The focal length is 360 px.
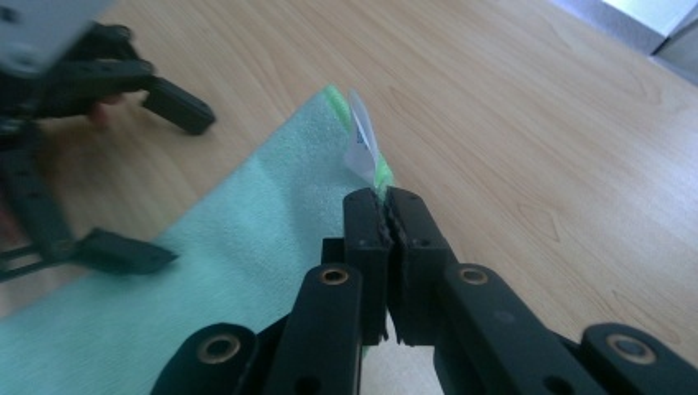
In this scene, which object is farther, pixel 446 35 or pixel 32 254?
pixel 446 35

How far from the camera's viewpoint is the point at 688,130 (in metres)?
0.269

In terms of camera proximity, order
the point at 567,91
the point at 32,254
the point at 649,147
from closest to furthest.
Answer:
the point at 32,254 < the point at 649,147 < the point at 567,91

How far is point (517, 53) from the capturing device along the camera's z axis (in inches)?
11.92

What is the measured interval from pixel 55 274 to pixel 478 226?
0.232 metres

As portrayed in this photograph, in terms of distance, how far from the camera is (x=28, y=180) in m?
0.149

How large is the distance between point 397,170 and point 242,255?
108mm

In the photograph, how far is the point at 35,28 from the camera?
0.489ft

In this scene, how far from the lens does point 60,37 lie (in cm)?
15.6

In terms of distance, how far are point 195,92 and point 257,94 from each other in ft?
0.145

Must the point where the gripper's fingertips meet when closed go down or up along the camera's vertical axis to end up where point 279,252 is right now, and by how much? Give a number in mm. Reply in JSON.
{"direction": "down", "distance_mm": 24}

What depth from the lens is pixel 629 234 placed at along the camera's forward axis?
0.716 ft

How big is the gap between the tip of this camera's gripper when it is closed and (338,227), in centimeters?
9.0

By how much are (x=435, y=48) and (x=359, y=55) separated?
0.215ft

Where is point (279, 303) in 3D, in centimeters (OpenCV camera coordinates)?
(-3.5, 5.4, 18.2)

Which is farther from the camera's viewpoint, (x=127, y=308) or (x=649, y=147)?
(x=649, y=147)

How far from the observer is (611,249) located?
21.2 cm

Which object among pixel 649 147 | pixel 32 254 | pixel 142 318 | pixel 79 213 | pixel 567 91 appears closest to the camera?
pixel 32 254

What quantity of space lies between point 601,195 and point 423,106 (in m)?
0.132

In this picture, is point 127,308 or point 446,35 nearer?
point 127,308

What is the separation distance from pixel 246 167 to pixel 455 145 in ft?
0.459

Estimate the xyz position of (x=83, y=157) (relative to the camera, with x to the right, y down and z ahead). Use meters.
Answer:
(-0.166, -0.025, 0.222)

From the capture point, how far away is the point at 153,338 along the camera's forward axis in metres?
0.170

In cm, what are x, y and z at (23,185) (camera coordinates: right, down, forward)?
(-13.4, -0.5, 14.7)

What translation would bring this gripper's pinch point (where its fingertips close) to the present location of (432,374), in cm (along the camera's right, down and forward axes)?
(3.1, 7.8, 5.8)

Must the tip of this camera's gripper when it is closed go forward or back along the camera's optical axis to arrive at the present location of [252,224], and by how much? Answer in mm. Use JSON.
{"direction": "forward", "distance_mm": 90}

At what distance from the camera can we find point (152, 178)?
0.710ft
